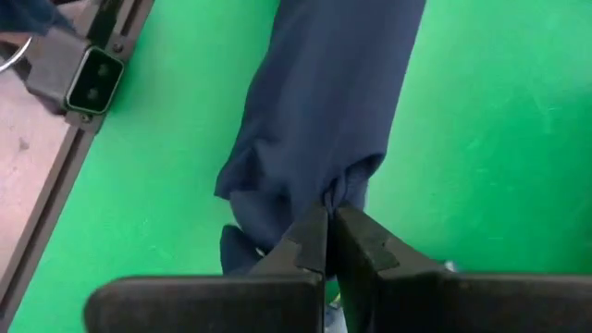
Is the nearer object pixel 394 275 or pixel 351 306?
pixel 394 275

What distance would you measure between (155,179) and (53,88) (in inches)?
3.75

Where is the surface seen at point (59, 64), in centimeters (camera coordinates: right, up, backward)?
(-14.7, 6.4, -18.5)

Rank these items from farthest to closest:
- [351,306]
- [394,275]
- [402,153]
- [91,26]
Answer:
[402,153], [91,26], [351,306], [394,275]

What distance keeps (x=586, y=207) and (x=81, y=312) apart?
49.2 centimetres

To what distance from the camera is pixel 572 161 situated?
0.985 feet

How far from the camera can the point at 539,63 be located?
287 millimetres

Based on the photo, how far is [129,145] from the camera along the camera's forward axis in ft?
0.805

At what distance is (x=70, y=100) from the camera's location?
19.2cm

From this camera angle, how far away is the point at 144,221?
0.827ft

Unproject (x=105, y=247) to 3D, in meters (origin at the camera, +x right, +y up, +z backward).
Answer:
(-0.159, -0.068, -0.250)

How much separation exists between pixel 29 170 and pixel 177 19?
16.9cm

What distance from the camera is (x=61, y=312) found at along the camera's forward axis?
9.81 inches

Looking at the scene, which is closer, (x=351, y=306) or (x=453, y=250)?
(x=351, y=306)

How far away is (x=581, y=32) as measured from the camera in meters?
0.290

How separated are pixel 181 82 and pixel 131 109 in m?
0.046

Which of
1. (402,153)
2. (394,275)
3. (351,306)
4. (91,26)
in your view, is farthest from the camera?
(402,153)

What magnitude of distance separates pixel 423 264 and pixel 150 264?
0.254 metres

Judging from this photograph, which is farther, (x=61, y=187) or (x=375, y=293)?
(x=61, y=187)

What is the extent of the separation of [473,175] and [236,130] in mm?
228

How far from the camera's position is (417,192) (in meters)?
0.282

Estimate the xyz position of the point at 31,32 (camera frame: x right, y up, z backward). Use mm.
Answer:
(-163, 83, -184)

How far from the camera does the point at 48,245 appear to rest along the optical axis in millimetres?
244
